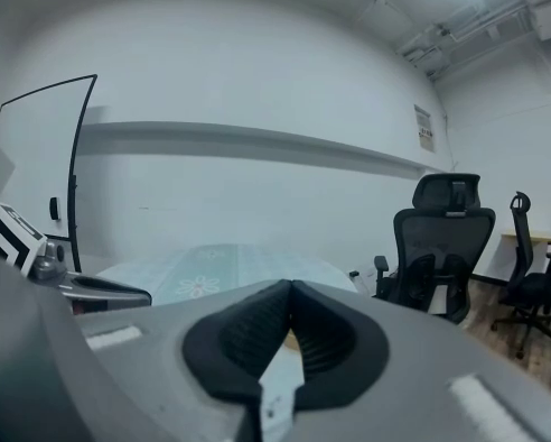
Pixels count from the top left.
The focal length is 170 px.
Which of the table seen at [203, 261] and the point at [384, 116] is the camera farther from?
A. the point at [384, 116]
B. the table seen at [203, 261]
A. the point at [384, 116]

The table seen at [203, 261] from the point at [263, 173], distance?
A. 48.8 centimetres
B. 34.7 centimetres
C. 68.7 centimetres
C. 68.7 centimetres

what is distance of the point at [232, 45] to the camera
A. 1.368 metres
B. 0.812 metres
B. 0.812 metres

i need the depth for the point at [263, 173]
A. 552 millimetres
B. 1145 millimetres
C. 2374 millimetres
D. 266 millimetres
B. 1145 millimetres

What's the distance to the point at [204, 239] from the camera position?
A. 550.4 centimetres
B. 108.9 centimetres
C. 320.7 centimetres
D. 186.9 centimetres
B. 108.9 centimetres

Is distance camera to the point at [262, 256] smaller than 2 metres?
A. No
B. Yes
B. Yes

